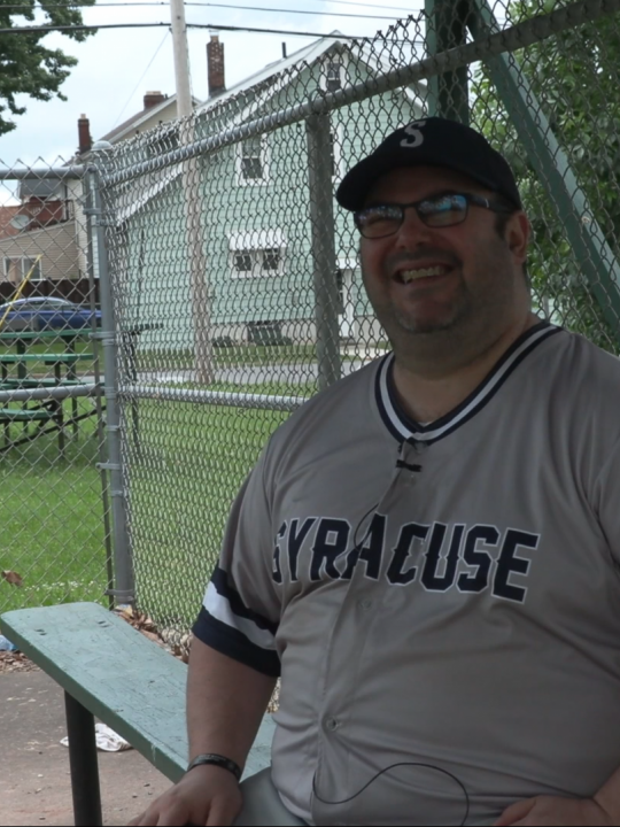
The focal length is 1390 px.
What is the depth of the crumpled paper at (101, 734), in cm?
503.9
